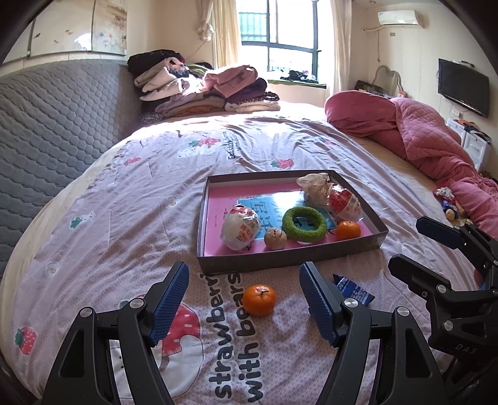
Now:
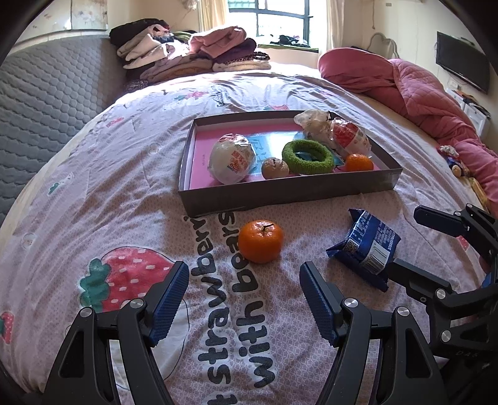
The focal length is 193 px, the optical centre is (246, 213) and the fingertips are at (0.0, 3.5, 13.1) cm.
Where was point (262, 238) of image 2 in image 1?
[260, 300]
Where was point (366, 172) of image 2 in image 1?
[353, 239]
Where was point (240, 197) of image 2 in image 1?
[245, 262]
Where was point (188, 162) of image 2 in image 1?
[203, 226]
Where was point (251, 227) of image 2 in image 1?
[252, 291]
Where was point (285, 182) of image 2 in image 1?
[282, 253]
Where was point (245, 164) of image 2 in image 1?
[250, 235]
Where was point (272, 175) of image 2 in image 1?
[272, 245]
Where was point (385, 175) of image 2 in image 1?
[371, 238]
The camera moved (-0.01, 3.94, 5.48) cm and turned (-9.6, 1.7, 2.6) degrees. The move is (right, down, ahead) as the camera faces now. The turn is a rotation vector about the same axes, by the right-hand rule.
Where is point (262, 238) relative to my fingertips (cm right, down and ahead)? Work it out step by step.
In image 1: (260, 300)
Lens distortion: too large to triangulate
Depth ≈ 14.9 cm
Right of the camera = (x - centre x) × depth / focal length = (262 - 246) × 14.9 / 193 = 1.2 cm
Down from the camera = (y - centre y) × depth / focal length = (238 - 213) × 14.9 / 193 = 1.9 cm
Offset = (right, down, depth) - fingertips = (1.2, 1.9, 14.9) - (0.0, 3.5, 13.1) = (1.2, -1.6, 1.8) cm
If I closed now, would that point be between the fingertips? no
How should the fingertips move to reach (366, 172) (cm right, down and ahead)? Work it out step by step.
In image 1: (353, 239)
Lens distortion: too large to triangulate
Depth ≈ 19.6 cm
Right of the camera ≈ 14.5 cm
Down from the camera ≈ -5.0 cm
Offset = (right, down, depth) - fingertips = (14.5, -5.0, 19.6) - (0.0, 3.5, 13.1) = (14.5, -8.5, 6.5) cm
If I closed now, would that point be between the fingertips? no
